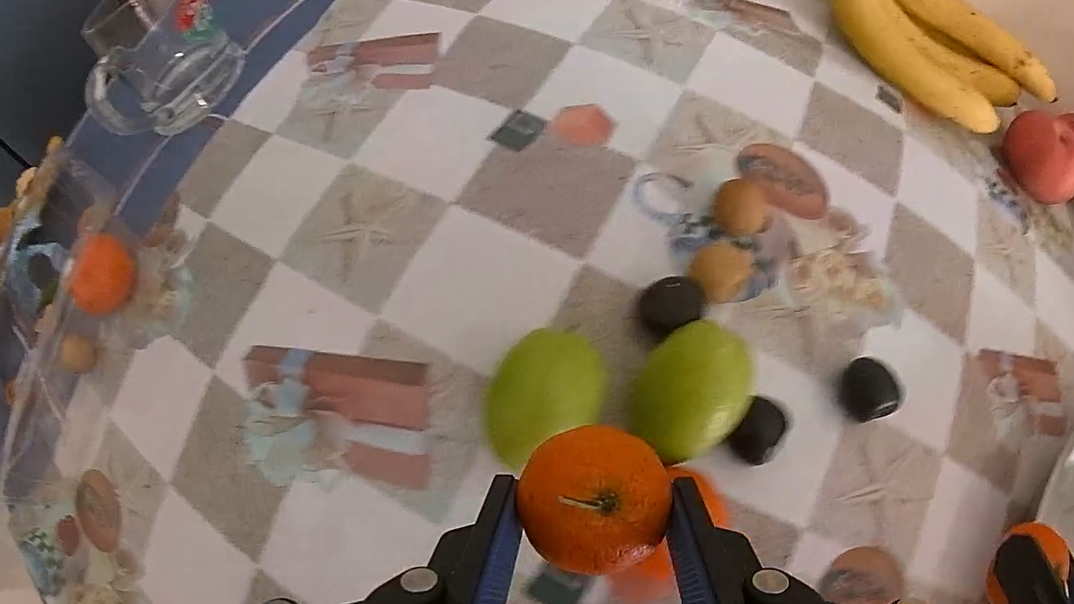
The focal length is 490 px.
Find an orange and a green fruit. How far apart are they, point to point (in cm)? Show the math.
Orange: at (594, 490), depth ≈ 9.7 cm
Green fruit: at (691, 394), depth ≈ 15.6 cm
Gap across the image ≈ 3.6 cm
Depth gap = 15.6 - 9.7 = 5.9 cm
Straight-line distance = sqrt(gap across the image^2 + depth gap^2) = sqrt(3.6^2 + 5.9^2) = 6.9 cm
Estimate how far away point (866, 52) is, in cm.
24.4
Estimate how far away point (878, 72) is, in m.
0.254
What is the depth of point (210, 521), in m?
0.163
